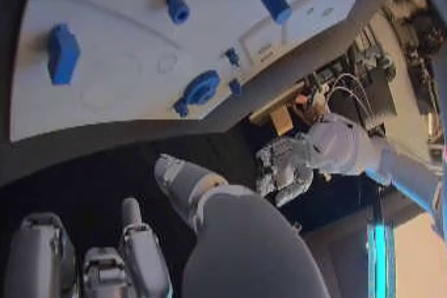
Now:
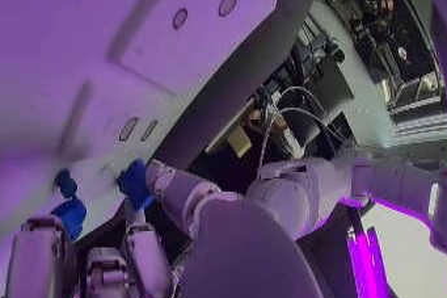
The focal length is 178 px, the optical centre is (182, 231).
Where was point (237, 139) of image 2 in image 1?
[280, 118]
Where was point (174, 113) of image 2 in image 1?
[279, 54]
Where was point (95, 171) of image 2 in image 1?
[240, 59]
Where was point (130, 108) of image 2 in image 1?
[274, 35]
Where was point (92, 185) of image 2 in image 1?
[230, 69]
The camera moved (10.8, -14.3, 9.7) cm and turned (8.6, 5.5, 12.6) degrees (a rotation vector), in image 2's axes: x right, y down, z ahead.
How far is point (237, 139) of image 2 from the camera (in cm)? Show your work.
Same point in image 1: (280, 118)
Lens distortion: too large to triangulate
Depth ≈ 177.6 cm
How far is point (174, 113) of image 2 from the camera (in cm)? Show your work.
Same point in image 1: (279, 54)
Lens distortion: too large to triangulate
Depth ≈ 19.9 cm
